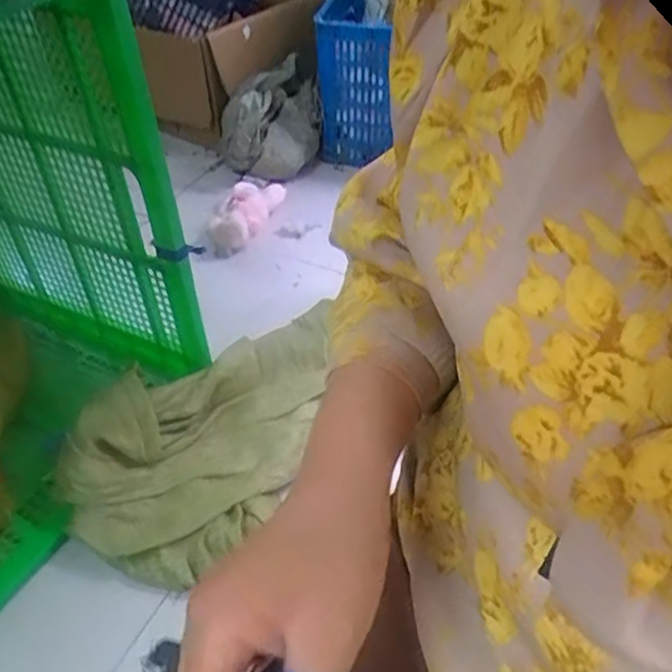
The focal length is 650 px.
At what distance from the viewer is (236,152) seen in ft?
5.327

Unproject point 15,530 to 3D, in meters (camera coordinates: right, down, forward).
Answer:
(-0.466, 0.281, 0.940)

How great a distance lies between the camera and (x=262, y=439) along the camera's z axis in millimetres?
1033

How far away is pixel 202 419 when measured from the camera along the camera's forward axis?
105.4 cm

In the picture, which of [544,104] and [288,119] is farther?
[288,119]

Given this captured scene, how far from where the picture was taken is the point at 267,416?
3.516 feet

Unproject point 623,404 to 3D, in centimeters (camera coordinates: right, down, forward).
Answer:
(9.1, 2.2, 20.6)

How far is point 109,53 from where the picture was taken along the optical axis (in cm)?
79.8

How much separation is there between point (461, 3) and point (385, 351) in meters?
0.161

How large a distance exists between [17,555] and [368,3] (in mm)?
1430

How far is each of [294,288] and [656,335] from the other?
1.195 metres

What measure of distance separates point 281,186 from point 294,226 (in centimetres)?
11.9

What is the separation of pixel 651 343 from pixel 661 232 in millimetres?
35

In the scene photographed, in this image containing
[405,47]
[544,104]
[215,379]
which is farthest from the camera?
[215,379]

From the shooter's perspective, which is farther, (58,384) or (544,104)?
(58,384)

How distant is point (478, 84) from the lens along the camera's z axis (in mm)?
242

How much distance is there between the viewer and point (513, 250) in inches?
9.07

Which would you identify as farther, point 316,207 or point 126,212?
point 316,207

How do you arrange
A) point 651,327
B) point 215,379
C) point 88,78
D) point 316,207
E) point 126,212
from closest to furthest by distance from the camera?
point 651,327 < point 88,78 < point 126,212 < point 215,379 < point 316,207

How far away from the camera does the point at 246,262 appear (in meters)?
1.403

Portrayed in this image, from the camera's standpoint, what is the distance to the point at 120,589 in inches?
34.67

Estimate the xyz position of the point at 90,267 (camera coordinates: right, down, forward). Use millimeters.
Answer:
(-430, -119, 1136)

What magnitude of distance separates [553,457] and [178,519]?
0.788m
